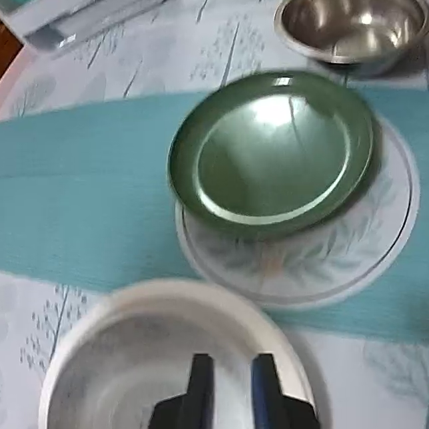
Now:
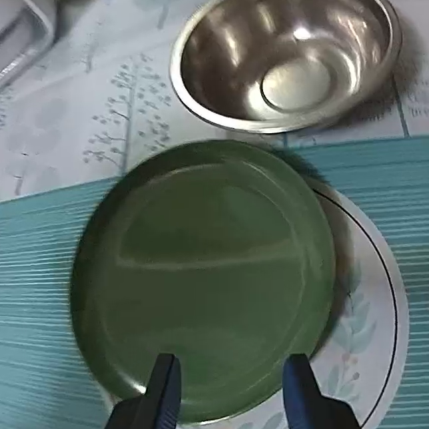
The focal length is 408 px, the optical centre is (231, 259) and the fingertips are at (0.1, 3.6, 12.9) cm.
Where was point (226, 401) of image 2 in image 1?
[280, 231]
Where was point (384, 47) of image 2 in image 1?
[419, 28]
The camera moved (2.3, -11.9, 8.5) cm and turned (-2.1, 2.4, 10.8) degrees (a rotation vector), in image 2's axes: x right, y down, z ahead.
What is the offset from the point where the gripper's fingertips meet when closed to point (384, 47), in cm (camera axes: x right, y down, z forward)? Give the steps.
In image 1: (419, 28)
Lens distortion: too large to triangulate
Depth by eye ≈ 20.8 cm
Right of the camera ≈ 9.2 cm
Down from the camera ≈ -12.7 cm
Offset = (right, down, depth) − fingertips = (9.2, -12.7, 20.8) − (0.1, 3.6, 12.9) = (9.1, -16.3, 7.9) cm
Would closing now pinch that exact spot? no
